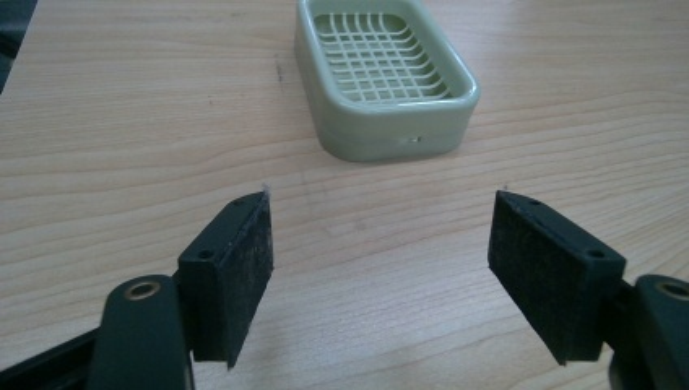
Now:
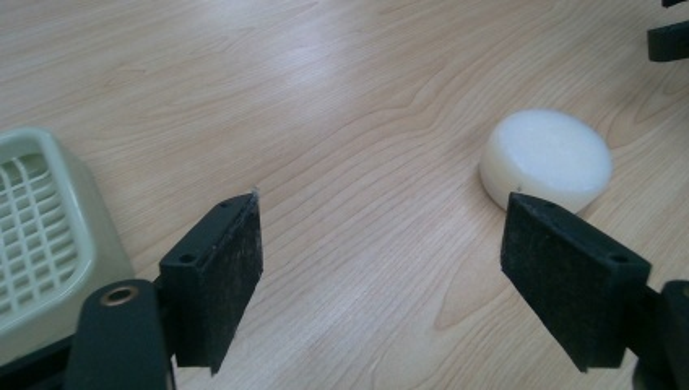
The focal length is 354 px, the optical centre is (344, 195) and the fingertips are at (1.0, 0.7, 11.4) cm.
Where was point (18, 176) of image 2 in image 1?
[378, 27]
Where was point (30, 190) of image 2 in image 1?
[389, 40]
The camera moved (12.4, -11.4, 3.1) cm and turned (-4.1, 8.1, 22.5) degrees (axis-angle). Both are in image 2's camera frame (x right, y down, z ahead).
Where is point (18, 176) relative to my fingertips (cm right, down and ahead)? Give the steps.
Same point in image 1: (378, 27)
Lens distortion: small
Without the rotation = (378, 27) rotated by (4.1, -8.1, -22.5) degrees = (254, 3)
Shift in x = 254 - 18 = 236 px
Pixels from centre = 254 - 344 = -90 px
Depth = (focal length × move right - pixels from centre × move ahead) / shift = (354 × 12.4 - (-90) × 3.1) / 236 = (4389.6 - (-279)) / 236 = 4668.6 / 236 = 19.8 cm
Right of the camera ≈ -18.4 cm
Down from the camera ≈ -1.1 cm
From the fingertips = (right, down, depth) - fingertips = (-18.4, -1.1, 19.8) - (1.0, 0.7, 11.4) = (-19.4, -1.8, 8.4) cm
Between the fingers? no
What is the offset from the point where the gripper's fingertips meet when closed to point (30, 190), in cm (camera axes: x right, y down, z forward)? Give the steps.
Same point in image 1: (389, 40)
Lens distortion: small
Without the rotation = (389, 40) rotated by (4.1, -8.1, -22.5) degrees = (271, 13)
Shift in x = 271 - 30 = 241 px
Pixels from centre = 271 - 344 = -73 px
Depth = (focal length × move right - pixels from centre × move ahead) / shift = (354 × 12.4 - (-73) × 3.1) / 241 = (4389.6 - (-226.3)) / 241 = 4615.9 / 241 = 19.2 cm
Right of the camera ≈ -17.3 cm
Down from the camera ≈ -0.2 cm
From the fingertips = (right, down, depth) - fingertips = (-17.3, -0.2, 19.2) - (1.0, 0.7, 11.4) = (-18.3, -0.9, 7.8) cm
Between the fingers? no
